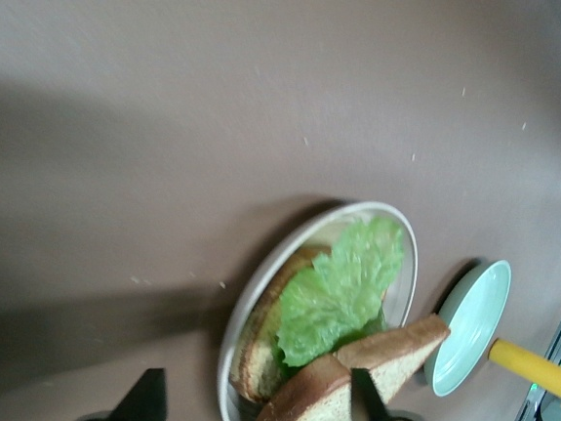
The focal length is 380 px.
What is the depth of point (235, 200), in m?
0.21
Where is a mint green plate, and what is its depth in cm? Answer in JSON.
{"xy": [472, 308], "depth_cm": 54.0}
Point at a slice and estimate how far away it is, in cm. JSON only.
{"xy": [308, 410], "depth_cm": 22.0}
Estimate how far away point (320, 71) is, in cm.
21.8
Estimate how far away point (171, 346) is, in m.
0.21
